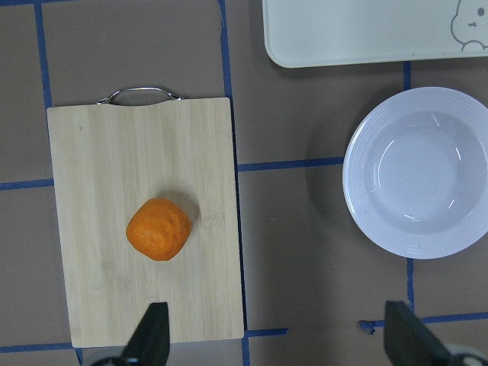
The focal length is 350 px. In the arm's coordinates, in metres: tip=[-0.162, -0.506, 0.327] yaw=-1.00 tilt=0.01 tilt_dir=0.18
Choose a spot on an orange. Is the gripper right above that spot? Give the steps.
Orange: at (158, 228)
Where the gripper would land: (254, 203)
Error right in the picture ≈ -0.117 m
Error up in the picture ≈ -0.020 m
Picture right, in the arm's axes = (cos(yaw), sin(yaw)) = (cos(-1.00), sin(-1.00)) = (0.540, -0.841)
Picture up, in the arm's axes = (-sin(yaw), cos(yaw)) = (0.841, 0.540)
Move = error right · picture right + error up · picture up = -0.117 · (0.540, -0.841) + (-0.020) · (0.841, 0.540) = (-0.080, 0.088) m
Target = tip + move = (-0.162, -0.506) + (-0.080, 0.088) = (-0.242, -0.418) m
Length of the move = √((-0.080)² + 0.088²) = 0.119 m
Lined up (within 0.02 m)? 0.119 ≥ 0.02, so no
